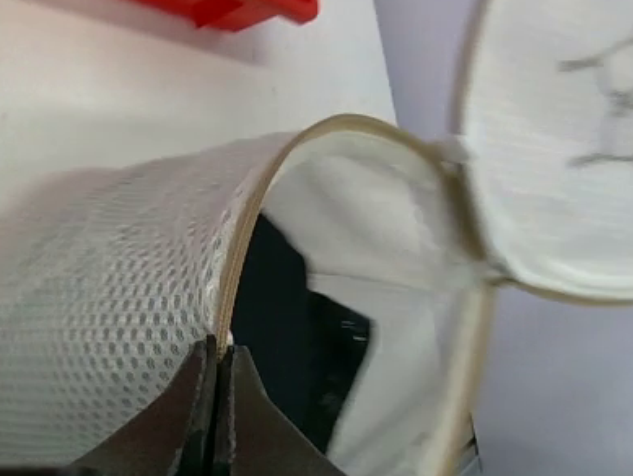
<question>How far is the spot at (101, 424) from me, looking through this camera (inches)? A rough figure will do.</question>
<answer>Looks like 6 inches.</answer>
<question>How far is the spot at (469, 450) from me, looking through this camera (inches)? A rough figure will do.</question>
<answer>Looks like 33 inches.</answer>
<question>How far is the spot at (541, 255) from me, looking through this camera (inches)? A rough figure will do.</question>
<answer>Looks like 10 inches.</answer>
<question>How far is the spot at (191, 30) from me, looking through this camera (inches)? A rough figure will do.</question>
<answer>Looks like 20 inches.</answer>
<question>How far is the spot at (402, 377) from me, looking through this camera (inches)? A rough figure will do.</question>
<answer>Looks like 11 inches.</answer>
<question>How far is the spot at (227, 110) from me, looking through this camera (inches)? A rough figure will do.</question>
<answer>Looks like 21 inches.</answer>
